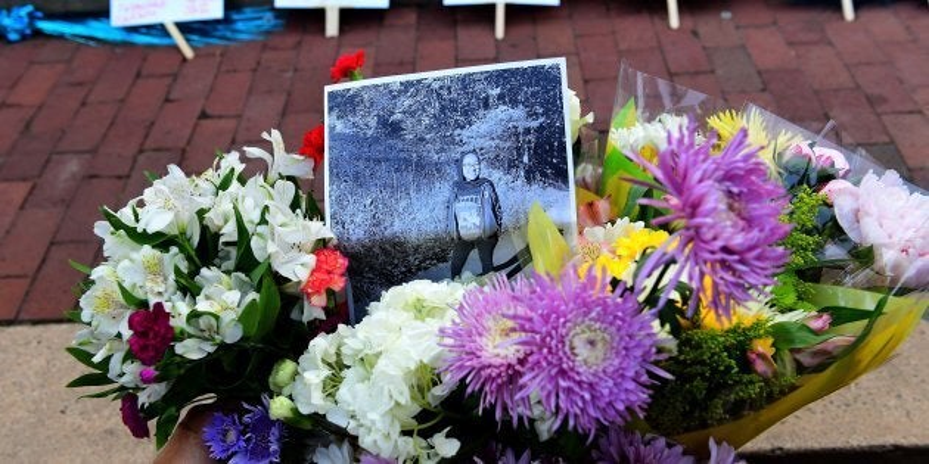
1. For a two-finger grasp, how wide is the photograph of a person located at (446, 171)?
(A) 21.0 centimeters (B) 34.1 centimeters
A
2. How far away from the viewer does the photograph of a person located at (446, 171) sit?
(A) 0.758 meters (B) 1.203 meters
B
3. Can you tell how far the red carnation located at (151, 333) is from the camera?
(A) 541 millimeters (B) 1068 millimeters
B
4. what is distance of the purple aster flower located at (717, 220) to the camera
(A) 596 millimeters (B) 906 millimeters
B
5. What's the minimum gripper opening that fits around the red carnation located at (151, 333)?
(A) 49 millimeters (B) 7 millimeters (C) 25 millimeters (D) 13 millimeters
A
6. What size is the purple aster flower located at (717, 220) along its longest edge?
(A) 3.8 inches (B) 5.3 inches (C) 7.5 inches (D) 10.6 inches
B
